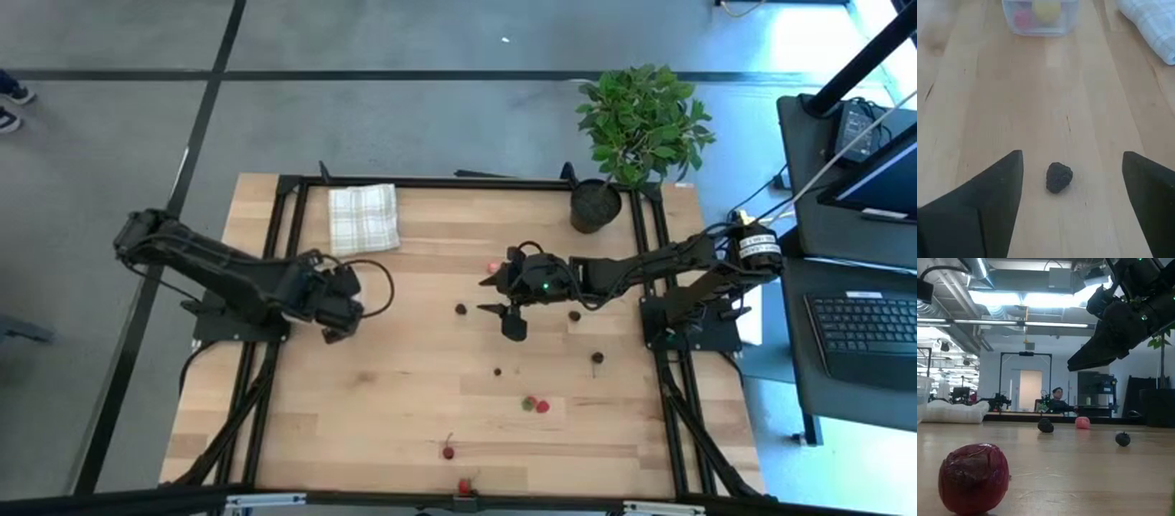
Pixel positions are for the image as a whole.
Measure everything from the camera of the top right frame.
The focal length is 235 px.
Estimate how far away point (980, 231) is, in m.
0.064
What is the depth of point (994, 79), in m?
0.297
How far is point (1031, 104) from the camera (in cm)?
27.2
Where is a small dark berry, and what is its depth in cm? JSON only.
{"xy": [1060, 178], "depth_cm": 20.8}
